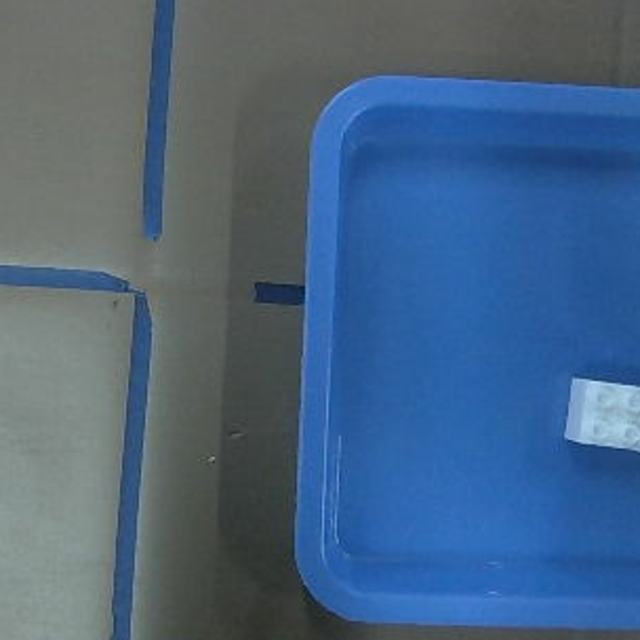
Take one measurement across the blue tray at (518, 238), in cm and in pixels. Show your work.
Real size ≈ 26.6 cm
Edge pixels: (582, 627), (594, 90)
Size in the image = √((594 - 582)² + (627 - 90)²) = 537 px
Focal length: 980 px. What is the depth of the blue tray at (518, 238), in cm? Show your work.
Depth = focal length · real size / size in the image = 980 · 26.6 / 537 = 48.5 cm
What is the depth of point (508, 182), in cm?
51.2
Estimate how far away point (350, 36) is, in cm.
51.1
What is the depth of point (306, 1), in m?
0.510
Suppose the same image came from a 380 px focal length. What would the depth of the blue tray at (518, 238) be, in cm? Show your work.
Depth = focal length · real size / size in the image = 380 · 26.6 / 537 = 18.8 cm
